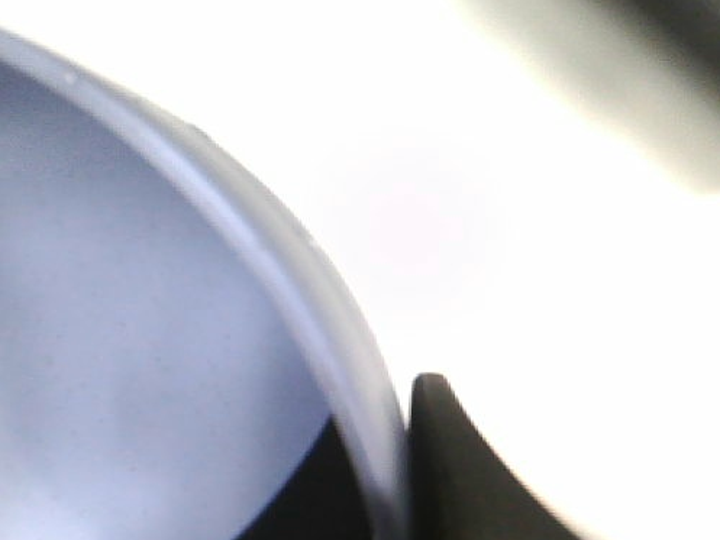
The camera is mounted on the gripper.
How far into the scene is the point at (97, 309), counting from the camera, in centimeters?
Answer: 16.1 centimeters
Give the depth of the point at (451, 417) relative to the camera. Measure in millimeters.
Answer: 99 millimeters
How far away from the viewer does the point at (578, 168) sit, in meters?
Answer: 0.324 meters
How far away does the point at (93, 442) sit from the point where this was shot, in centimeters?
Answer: 16.5 centimeters
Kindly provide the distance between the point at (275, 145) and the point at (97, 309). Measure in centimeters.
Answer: 19.7 centimeters
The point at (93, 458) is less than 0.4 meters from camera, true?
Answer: Yes
